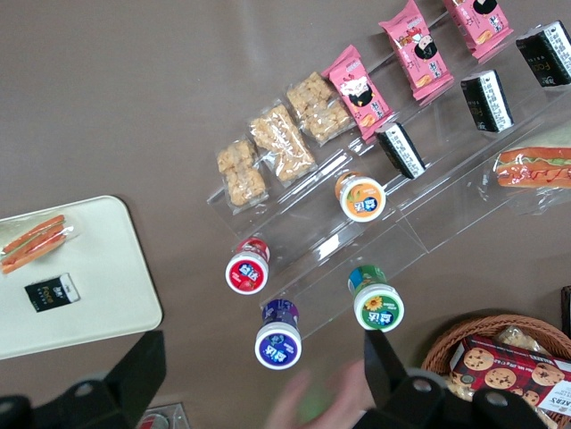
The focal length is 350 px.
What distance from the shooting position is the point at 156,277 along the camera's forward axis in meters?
0.64

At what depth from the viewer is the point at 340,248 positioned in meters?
0.47

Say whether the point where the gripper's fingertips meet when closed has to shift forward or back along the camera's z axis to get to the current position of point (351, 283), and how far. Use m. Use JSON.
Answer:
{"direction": "forward", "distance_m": 0.296}

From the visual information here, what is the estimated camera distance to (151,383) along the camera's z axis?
0.13 meters

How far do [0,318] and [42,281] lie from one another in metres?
0.15

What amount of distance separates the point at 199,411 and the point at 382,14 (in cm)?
80.6

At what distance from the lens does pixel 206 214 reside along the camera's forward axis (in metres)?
0.61

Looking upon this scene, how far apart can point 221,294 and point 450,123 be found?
497 mm

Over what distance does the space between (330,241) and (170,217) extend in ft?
0.94

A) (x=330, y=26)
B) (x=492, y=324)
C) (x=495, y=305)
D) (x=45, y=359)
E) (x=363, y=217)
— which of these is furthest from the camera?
(x=45, y=359)

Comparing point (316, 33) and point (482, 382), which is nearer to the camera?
point (316, 33)

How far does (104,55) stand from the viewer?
547mm

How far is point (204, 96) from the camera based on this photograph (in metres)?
0.56

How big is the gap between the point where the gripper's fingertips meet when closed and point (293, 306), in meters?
0.33

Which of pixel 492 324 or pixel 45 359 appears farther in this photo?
pixel 45 359

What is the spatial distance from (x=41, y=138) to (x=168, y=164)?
0.22 metres

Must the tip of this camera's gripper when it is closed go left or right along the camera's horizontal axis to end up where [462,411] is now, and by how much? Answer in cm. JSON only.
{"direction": "right", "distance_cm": 5.7}

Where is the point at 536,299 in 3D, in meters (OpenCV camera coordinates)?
(0.457, 0.157, 0.630)

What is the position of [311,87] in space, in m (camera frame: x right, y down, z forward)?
(0.034, -0.196, 0.526)

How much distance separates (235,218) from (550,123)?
463 millimetres

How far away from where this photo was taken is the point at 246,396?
2.274 ft

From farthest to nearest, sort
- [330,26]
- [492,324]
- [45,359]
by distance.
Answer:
[45,359], [492,324], [330,26]

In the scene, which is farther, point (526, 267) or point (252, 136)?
point (526, 267)

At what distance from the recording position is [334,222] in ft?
1.97

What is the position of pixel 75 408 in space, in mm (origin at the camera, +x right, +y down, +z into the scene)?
(-56, 51, 89)

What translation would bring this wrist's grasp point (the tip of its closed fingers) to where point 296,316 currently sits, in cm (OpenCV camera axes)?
(1.9, 8.3, 30.6)

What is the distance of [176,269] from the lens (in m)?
0.63
